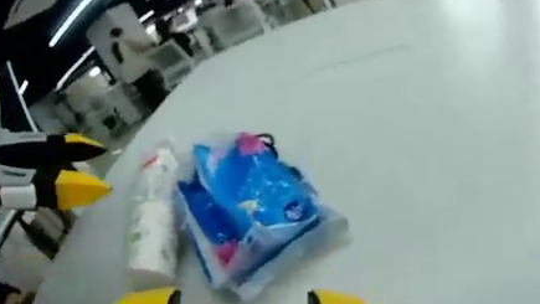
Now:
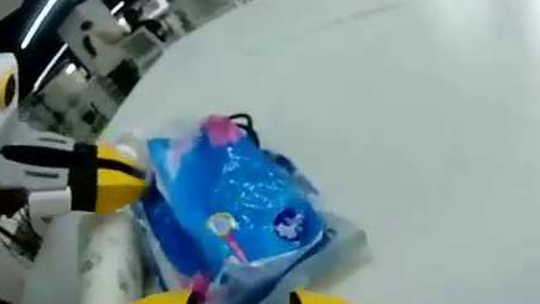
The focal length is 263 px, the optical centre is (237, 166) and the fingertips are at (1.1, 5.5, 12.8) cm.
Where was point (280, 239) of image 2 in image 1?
[287, 219]
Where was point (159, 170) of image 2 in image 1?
[202, 168]
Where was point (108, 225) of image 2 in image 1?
[155, 208]
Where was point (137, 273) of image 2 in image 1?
[174, 246]
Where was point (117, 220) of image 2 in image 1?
[161, 205]
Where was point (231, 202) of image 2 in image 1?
[254, 194]
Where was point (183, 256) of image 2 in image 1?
[216, 230]
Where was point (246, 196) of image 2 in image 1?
[265, 191]
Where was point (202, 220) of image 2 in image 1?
[234, 204]
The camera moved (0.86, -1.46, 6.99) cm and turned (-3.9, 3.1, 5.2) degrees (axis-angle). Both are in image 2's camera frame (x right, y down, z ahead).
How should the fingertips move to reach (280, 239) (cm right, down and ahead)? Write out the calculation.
In image 1: (287, 219)
Lens distortion: small
Corrected for the turn = (287, 219) rotated by (3.9, -3.1, -5.2) degrees = (276, 196)
Parallax in y = 196 - 239 = -43 px
Pixels from centre = 196 - 166 = 30 px
Depth = (focal length * move down - pixels from centre * move ahead) / parallax = (263 * (-1.46) - 30 * 6.99) / (-43) = (-383.98 - 209.7) / (-43) = -593.68 / (-43) = 13.8 cm
Right of the camera ≈ 2.3 cm
Down from the camera ≈ 4.0 cm
Offset = (right, down, depth) - fingertips = (2.3, 4.0, 13.8) - (1.1, 5.5, 12.8) = (1.2, -1.5, 1.0) cm
Between the fingers? maybe
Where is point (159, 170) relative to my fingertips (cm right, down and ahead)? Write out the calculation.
In image 1: (202, 168)
Lens distortion: too large to triangulate
Depth ≈ 18.7 cm
Right of the camera ≈ -5.8 cm
Down from the camera ≈ 0.3 cm
Offset = (right, down, depth) - fingertips = (-5.8, 0.3, 18.7) - (1.1, 5.5, 12.8) = (-6.9, -5.2, 5.9) cm
Between the fingers? no
